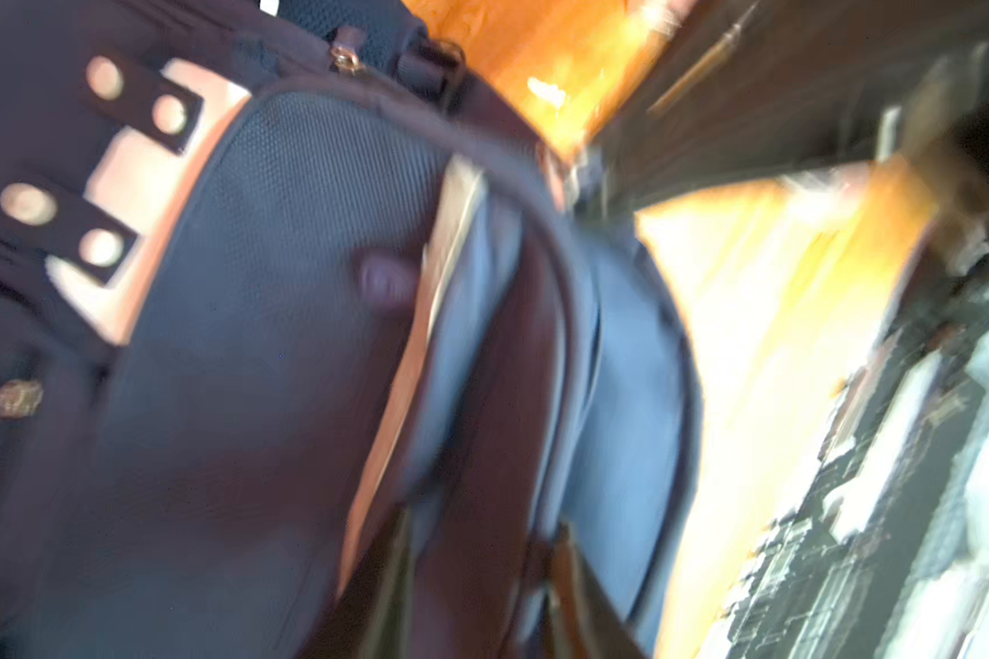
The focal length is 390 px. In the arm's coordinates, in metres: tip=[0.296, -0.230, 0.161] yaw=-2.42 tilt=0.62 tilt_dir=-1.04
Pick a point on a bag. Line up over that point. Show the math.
Bag: pixel (269, 314)
Going straight down, the gripper lands at: (434, 427)
Error right in the image ≈ -0.059 m
Error up in the image ≈ 0.051 m
Image right, in the arm's axes = (cos(yaw), sin(yaw)) = (cos(-2.42), sin(-2.42)) = (-0.751, -0.661)
Image up, in the arm's axes = (-sin(yaw), cos(yaw)) = (0.661, -0.751)
Move = error right × image right + error up × image up = -0.059 × (-0.751, -0.661) + 0.051 × (0.661, -0.751) = (0.078, 0.001) m
New position = tip + move = (0.296, -0.230) + (0.078, 0.001) = (0.374, -0.229) m
Distance to move = √(0.078² + 0.001²) = 0.078 m
Lined up before moving (within 0.02 m)? 0.078 ≥ 0.02, so no
